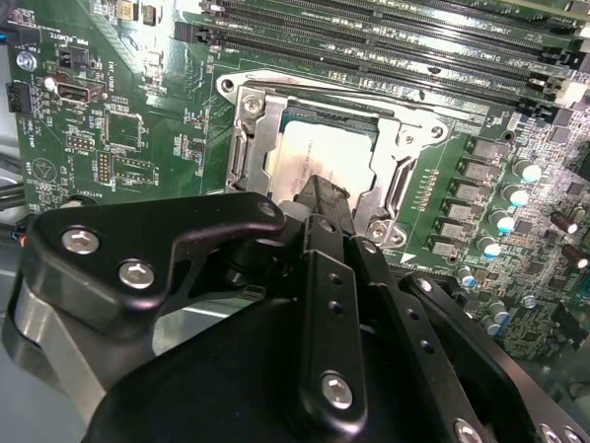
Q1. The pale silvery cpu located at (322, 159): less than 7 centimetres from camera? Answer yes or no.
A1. no

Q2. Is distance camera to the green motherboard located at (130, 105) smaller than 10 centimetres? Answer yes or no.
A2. no

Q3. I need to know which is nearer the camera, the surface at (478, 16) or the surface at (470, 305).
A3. the surface at (478, 16)

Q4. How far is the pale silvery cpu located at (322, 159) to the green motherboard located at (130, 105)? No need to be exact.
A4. 9 centimetres

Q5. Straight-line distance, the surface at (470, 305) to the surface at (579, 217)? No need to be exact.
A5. 7 centimetres

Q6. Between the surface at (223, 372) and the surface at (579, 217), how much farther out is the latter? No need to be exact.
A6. 12 centimetres

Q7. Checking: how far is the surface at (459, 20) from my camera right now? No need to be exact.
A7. 15 centimetres

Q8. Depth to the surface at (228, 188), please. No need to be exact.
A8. 19 centimetres

